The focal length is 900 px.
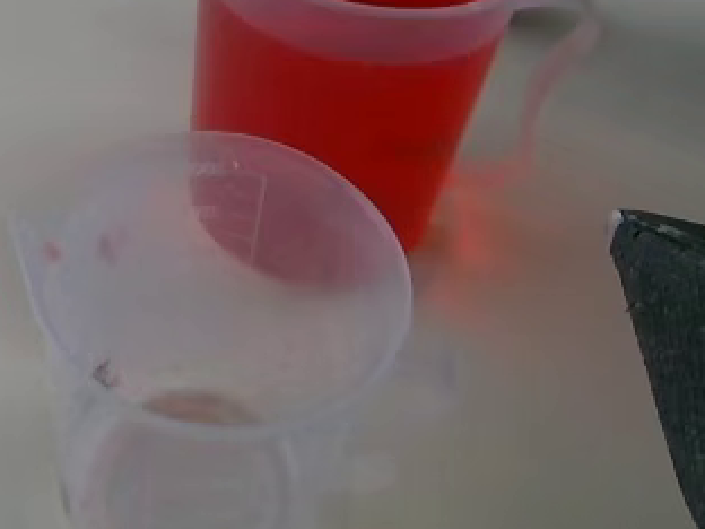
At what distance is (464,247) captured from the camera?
0.302 meters

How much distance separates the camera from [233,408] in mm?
243

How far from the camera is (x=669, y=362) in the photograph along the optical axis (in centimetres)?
9.5

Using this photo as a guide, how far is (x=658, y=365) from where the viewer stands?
97 millimetres

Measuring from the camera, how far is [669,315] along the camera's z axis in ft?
0.308

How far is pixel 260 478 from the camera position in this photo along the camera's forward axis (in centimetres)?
23.0

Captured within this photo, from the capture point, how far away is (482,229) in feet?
1.011

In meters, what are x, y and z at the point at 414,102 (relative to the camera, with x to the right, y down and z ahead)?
(0.016, -0.042, 0.235)

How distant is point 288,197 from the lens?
0.664ft

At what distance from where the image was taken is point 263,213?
210 millimetres
